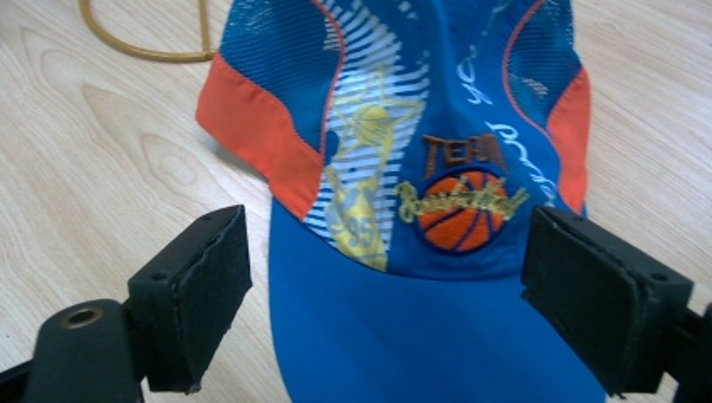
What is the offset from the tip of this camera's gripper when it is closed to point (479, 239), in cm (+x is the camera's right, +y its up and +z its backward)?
(3.4, -0.7, -1.3)

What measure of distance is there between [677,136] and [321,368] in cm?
24.6

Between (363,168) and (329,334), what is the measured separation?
7.2 centimetres

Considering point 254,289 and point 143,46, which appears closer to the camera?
point 254,289

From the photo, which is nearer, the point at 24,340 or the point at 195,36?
the point at 24,340

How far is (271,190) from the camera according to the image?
0.596 feet

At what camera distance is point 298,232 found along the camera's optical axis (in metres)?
0.171

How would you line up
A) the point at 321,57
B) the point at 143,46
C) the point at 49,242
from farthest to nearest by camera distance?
the point at 143,46, the point at 49,242, the point at 321,57

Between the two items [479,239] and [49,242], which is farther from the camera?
[49,242]

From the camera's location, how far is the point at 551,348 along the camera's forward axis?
15.0 centimetres

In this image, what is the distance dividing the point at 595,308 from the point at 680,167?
0.206 m

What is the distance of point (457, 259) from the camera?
129 millimetres

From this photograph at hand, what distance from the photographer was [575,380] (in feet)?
0.476

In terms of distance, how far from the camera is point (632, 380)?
62 mm

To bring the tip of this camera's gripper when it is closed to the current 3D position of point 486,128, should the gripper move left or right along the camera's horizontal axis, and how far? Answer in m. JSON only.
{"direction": "right", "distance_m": 0.033}

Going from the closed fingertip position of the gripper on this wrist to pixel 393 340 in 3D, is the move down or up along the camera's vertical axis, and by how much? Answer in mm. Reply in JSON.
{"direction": "down", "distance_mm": 51}

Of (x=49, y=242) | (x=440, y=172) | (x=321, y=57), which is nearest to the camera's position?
(x=440, y=172)

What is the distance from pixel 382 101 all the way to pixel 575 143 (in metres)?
0.122

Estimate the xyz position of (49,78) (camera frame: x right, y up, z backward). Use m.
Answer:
(-0.184, 0.074, -0.219)

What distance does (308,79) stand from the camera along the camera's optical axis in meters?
0.159

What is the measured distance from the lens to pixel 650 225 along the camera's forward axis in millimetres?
191

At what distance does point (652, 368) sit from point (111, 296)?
189 mm

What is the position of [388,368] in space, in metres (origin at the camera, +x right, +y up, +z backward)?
(0.014, -0.068, -0.148)

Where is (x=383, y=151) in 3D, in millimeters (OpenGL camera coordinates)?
(10, 17, -129)

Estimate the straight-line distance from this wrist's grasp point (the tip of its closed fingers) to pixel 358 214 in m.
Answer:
0.029

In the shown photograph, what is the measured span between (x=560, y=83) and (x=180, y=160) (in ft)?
0.648

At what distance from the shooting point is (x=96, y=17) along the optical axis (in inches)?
9.61
